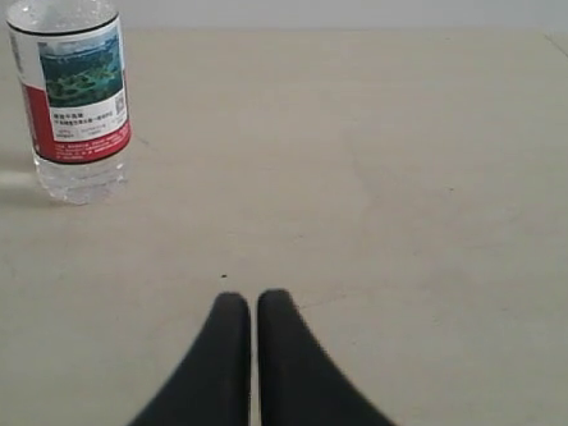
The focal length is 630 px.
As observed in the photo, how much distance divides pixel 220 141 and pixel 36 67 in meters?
0.186

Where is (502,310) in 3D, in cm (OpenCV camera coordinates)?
(12.3, 5.4, 36.9)

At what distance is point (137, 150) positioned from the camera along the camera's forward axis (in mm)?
465

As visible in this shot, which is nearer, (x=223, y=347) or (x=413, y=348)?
(x=223, y=347)

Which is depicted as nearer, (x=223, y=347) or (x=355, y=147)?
(x=223, y=347)

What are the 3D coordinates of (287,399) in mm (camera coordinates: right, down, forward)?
(0, 23, 82)

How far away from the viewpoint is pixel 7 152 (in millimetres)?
446

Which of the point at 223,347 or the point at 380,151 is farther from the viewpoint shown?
the point at 380,151

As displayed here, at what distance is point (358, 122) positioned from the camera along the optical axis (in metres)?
0.524

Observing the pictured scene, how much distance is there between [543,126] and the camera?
0.540 meters

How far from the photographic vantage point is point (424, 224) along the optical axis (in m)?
0.423

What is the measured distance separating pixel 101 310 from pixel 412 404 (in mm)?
167

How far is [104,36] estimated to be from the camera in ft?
1.053

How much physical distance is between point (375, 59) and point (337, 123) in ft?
0.455

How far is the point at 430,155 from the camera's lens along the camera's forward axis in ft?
1.612

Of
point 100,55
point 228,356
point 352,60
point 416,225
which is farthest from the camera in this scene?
point 352,60

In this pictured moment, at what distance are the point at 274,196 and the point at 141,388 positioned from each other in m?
0.171

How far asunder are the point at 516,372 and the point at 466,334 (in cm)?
3.0

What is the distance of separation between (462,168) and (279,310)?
0.396 m

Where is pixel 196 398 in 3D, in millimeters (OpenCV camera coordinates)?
(-11, 23, 81)

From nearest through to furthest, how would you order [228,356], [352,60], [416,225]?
[228,356] < [416,225] < [352,60]

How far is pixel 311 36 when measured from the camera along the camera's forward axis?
659mm

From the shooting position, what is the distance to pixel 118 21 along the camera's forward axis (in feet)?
1.082
